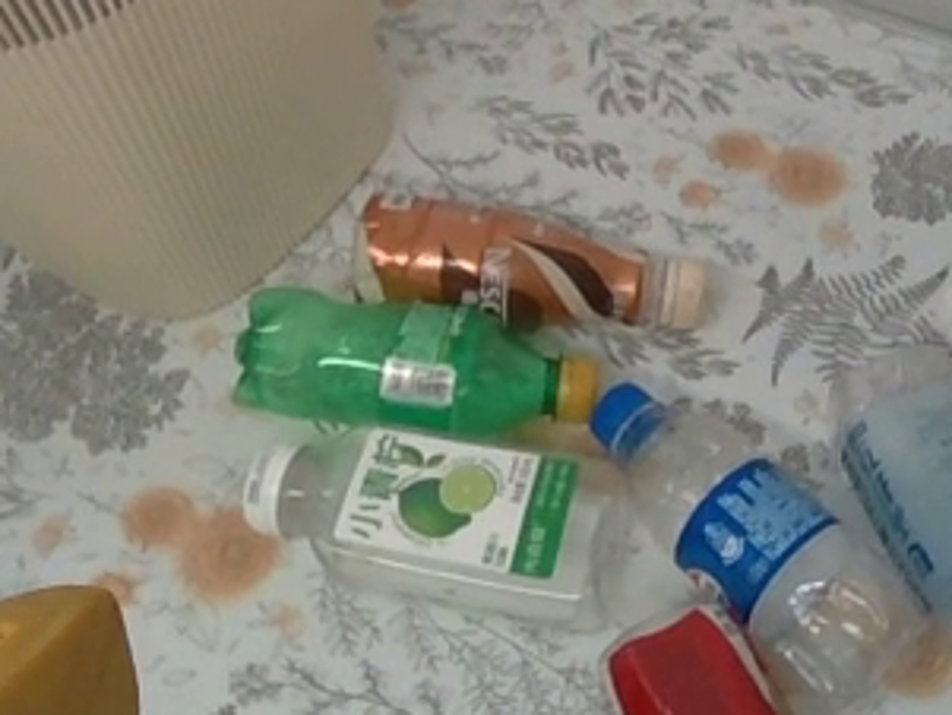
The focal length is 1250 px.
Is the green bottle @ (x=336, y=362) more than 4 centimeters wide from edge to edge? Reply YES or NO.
YES
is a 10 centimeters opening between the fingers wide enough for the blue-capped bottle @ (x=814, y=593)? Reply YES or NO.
YES
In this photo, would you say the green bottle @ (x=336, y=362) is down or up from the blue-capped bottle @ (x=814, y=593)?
Up
